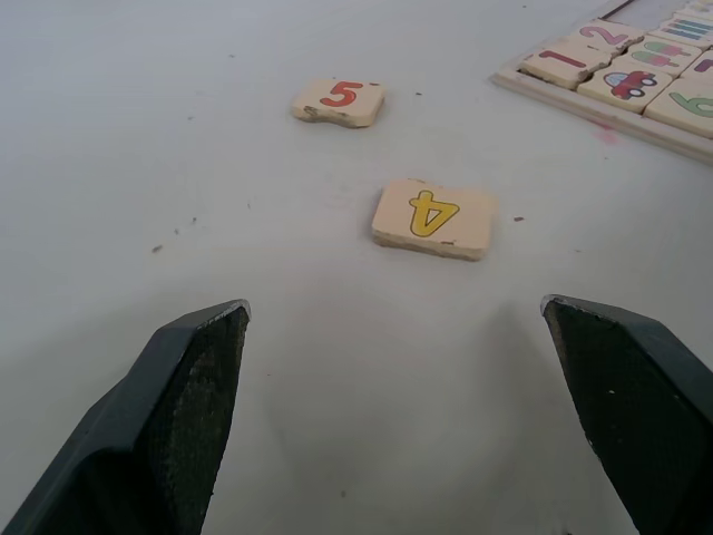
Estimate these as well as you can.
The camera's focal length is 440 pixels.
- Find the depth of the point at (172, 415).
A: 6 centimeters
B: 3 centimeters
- A: 6 centimeters
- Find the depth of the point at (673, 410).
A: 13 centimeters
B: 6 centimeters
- B: 6 centimeters
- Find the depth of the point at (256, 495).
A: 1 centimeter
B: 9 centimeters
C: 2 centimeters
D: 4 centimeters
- B: 9 centimeters
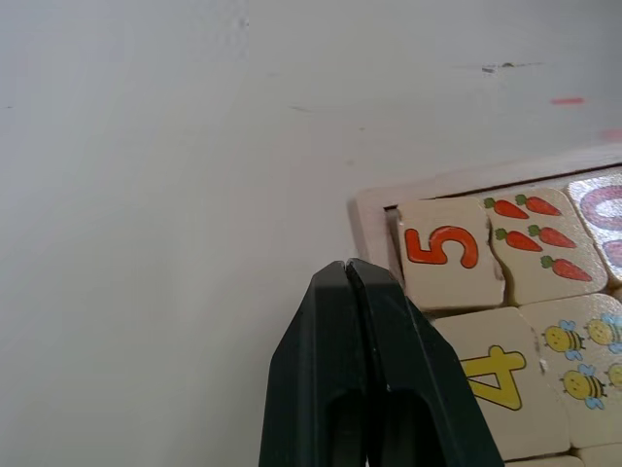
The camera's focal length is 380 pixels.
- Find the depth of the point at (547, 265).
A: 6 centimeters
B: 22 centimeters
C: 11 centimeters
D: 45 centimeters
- C: 11 centimeters
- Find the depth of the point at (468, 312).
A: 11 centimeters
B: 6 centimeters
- A: 11 centimeters
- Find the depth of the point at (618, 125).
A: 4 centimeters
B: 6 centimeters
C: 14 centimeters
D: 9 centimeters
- C: 14 centimeters
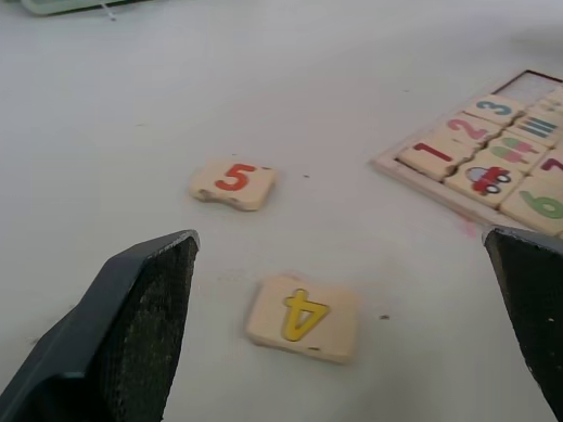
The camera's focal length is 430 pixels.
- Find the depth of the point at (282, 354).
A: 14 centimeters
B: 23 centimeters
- A: 14 centimeters
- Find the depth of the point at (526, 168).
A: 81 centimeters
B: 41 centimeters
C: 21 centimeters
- C: 21 centimeters
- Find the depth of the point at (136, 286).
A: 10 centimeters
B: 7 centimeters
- B: 7 centimeters
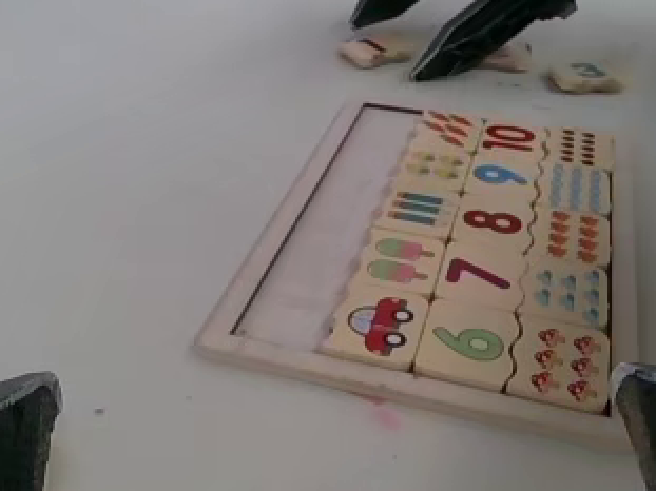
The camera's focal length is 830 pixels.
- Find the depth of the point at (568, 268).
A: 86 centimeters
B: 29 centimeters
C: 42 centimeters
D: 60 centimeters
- B: 29 centimeters
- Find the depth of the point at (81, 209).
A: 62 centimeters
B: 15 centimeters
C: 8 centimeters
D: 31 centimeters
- D: 31 centimeters
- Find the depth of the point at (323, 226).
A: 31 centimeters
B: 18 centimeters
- A: 31 centimeters
